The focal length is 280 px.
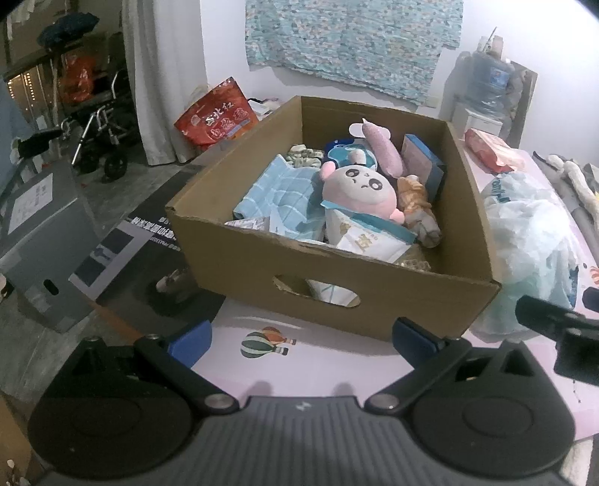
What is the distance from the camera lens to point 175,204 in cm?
24.4

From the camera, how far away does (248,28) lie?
1416 mm

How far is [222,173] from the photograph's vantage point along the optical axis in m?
0.303

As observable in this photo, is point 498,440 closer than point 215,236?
Yes

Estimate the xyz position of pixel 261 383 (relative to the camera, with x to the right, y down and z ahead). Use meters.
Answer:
(-0.039, 0.122, 0.251)

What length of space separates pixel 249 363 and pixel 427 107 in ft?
6.384

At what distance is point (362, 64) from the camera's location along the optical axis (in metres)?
1.468

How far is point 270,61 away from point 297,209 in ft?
5.866

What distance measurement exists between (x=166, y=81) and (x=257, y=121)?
1.944ft

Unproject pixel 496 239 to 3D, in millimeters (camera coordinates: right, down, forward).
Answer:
(201, -18, 241)

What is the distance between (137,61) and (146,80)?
14.6 cm

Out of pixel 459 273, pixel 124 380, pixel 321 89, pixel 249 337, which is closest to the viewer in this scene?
pixel 124 380

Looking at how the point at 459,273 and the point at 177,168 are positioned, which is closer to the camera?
the point at 459,273

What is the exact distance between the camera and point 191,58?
3.708ft

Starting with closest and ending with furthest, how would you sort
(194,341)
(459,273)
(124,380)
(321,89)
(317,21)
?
1. (124,380)
2. (194,341)
3. (459,273)
4. (317,21)
5. (321,89)

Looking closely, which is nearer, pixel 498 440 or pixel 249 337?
pixel 498 440

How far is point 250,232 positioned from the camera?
0.227 metres

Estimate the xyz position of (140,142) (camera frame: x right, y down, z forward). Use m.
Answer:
(-1.178, -0.836, 1.686)

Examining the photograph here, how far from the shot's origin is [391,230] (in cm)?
29.8

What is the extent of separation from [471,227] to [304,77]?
1.848 meters

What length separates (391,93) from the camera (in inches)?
61.45

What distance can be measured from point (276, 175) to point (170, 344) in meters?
0.339

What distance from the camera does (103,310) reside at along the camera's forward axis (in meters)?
0.352
